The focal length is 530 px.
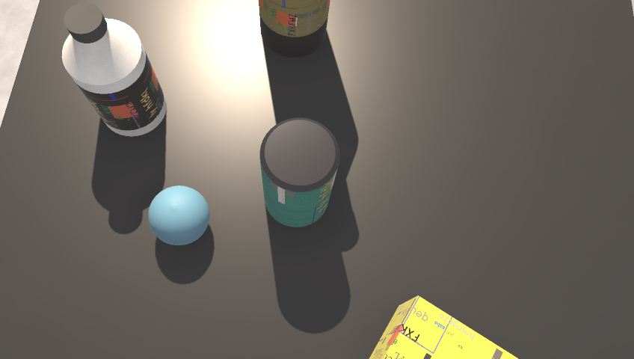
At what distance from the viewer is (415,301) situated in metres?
0.439

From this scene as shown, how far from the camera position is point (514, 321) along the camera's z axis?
1.693 feet

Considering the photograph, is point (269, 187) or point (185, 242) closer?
point (269, 187)

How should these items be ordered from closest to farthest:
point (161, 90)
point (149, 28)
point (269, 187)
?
1. point (269, 187)
2. point (161, 90)
3. point (149, 28)

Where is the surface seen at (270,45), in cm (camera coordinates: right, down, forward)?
(-5.3, -15.1, 59.7)

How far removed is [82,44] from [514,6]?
1.611 feet

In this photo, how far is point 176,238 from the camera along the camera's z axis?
48.2cm

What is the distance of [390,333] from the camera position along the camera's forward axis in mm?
462

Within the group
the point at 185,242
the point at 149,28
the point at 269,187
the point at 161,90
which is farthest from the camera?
the point at 149,28

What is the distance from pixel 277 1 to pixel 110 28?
0.160m

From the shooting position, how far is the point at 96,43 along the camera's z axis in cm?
43.5

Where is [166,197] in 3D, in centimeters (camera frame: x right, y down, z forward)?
(-13.7, 1.7, 48.1)

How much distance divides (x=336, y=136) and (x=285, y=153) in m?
0.151

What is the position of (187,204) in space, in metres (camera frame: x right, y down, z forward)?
(-0.118, 0.023, 0.480)

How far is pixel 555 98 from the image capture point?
60.3 cm

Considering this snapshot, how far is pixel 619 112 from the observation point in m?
0.602

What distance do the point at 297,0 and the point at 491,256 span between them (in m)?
0.319

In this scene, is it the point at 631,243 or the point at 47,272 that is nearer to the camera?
the point at 47,272

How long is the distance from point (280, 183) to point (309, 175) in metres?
0.024

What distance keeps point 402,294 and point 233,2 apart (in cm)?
38.3

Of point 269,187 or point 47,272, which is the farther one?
point 47,272

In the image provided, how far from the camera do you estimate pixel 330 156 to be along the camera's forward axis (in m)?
0.431

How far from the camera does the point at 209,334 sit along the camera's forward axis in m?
0.495
